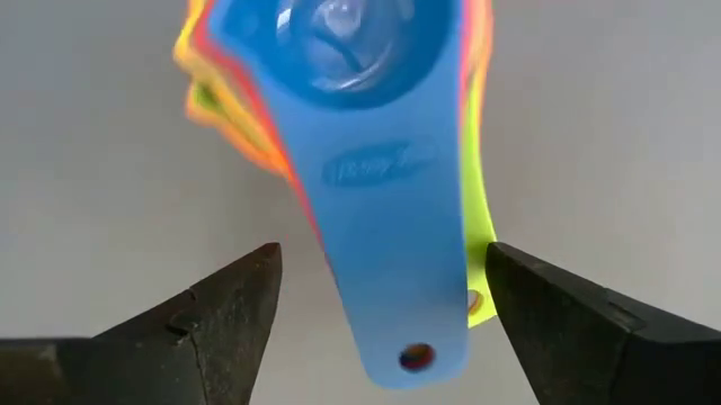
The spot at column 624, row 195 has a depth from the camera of 16.0 centimetres.
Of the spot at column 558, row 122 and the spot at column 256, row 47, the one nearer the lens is the spot at column 256, row 47.
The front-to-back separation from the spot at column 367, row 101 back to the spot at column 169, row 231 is 8.3 centimetres.
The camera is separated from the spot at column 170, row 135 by 16.0 centimetres.
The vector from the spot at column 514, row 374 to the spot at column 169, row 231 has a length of 16.6 centimetres.
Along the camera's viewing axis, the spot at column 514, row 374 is 16.4 centimetres out.
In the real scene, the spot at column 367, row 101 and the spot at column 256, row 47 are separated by 2.5 centimetres, point to point.
